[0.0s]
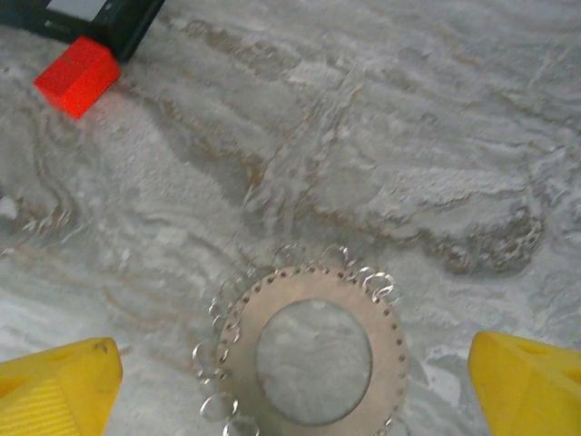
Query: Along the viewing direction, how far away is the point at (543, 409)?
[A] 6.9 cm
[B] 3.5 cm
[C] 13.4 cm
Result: A
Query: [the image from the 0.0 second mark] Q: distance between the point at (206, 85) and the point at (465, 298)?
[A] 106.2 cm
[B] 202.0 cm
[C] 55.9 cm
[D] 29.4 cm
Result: D
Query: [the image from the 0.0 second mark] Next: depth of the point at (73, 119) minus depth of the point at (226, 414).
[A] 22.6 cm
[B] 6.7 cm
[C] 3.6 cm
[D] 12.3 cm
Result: B
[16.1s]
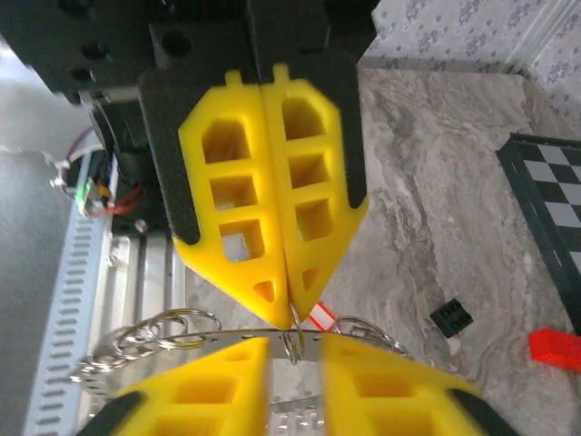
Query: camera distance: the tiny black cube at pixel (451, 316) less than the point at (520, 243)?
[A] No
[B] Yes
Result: B
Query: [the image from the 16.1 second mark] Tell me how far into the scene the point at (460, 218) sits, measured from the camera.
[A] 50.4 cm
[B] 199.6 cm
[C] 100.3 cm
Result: A
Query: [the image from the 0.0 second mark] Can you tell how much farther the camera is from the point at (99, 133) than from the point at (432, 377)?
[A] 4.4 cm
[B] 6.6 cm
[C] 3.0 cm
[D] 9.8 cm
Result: A
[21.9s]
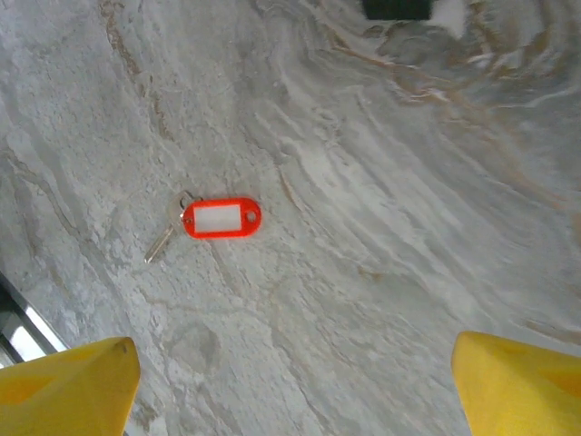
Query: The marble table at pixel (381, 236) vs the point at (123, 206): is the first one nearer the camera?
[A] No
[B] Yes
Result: B
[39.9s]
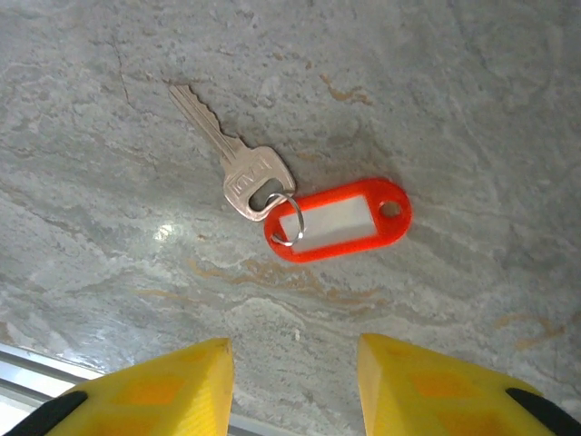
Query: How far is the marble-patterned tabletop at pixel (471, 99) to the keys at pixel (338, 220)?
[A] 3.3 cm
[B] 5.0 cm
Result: B
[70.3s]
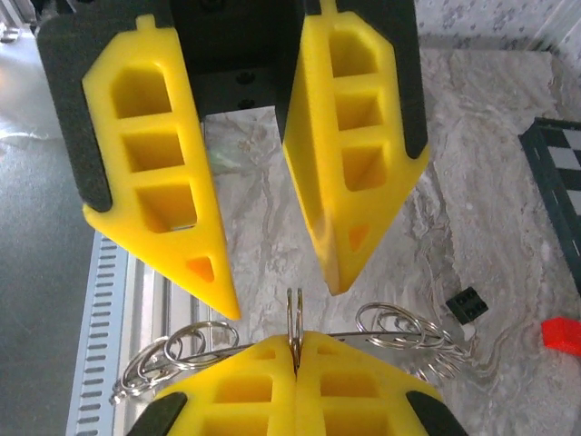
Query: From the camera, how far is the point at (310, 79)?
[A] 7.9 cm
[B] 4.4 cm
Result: A
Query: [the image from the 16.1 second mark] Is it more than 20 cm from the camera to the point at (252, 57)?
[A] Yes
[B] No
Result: B
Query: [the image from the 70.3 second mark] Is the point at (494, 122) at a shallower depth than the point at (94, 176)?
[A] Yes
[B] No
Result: B
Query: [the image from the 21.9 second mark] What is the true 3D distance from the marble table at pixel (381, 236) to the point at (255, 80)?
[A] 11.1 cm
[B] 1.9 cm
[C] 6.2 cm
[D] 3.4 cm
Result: A
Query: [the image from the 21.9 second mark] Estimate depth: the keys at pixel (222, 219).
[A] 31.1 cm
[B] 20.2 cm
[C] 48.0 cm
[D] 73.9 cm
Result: B
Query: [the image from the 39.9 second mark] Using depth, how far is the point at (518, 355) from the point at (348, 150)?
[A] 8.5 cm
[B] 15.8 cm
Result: A
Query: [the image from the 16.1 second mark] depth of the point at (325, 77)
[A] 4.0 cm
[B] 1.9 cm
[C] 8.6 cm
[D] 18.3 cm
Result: C
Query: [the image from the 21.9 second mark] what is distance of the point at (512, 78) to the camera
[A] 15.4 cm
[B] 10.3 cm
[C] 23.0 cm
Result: A
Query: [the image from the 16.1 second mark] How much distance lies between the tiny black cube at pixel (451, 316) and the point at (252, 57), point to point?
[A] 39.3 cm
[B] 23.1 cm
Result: A
